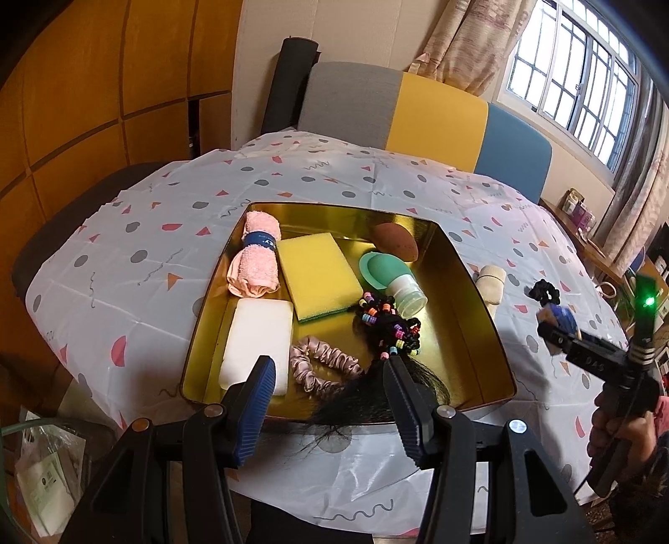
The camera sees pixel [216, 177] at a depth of 48.4 cm.
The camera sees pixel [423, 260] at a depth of 36.8 cm.
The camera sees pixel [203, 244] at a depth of 33.0 cm.
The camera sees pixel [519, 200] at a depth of 64.2 cm.
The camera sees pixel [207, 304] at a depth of 20.4 cm.
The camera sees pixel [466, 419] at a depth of 6.8 cm.
